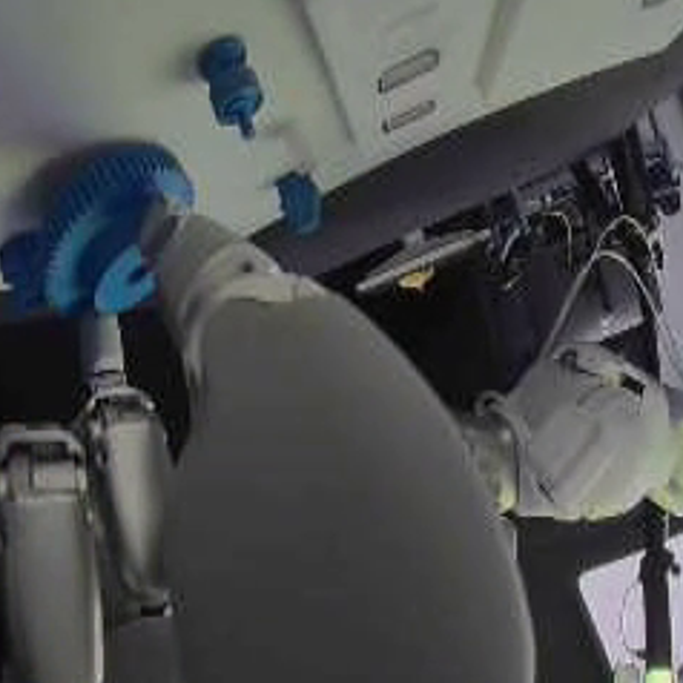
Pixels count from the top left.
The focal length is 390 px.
How much farther the point at (294, 136) is than the point at (371, 73) from the camera: 3.2 cm.
The camera's distance to the point at (328, 170) is greater than its distance to the point at (322, 73) by 9.1 cm.
In terms of distance to the camera, between the point at (73, 196) and the point at (239, 205) the larger belongs to the point at (239, 205).
The range from the camera to the point at (236, 113) is 9.4 cm.
